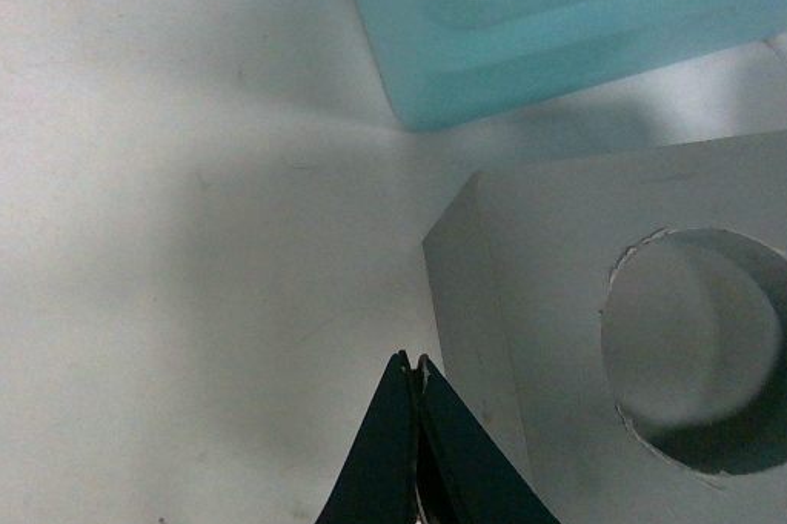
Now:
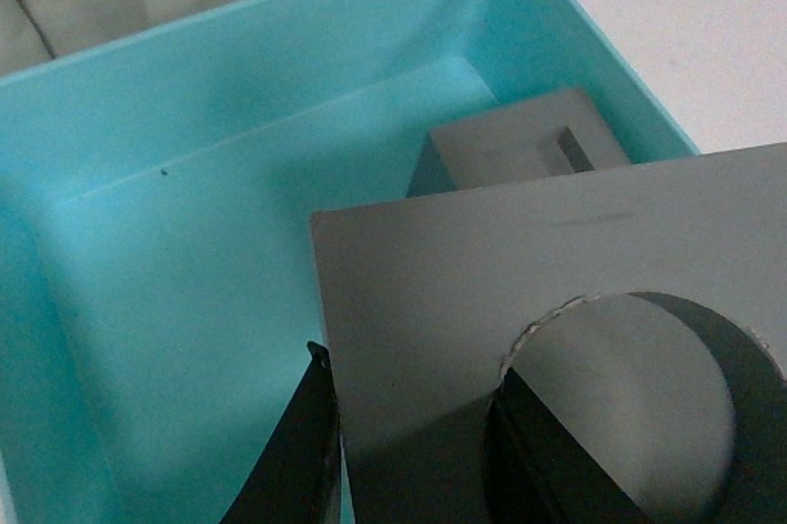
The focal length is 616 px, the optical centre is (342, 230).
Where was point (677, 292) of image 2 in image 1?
moved
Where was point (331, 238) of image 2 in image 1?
moved
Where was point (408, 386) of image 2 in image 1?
moved
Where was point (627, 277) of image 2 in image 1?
moved
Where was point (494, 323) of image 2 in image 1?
moved
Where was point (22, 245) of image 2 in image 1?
out of view
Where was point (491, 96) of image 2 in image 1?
out of view
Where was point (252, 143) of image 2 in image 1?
out of view
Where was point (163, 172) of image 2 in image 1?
out of view
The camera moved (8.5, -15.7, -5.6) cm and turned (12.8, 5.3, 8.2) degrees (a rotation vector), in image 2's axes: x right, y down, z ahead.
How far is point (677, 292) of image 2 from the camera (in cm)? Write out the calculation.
Same point in image 1: it moved, so can't triangulate
Depth by eye: about 8.8 cm
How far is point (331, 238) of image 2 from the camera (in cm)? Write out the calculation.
Same point in image 1: it moved, so can't triangulate
Depth by eye: about 8.8 cm
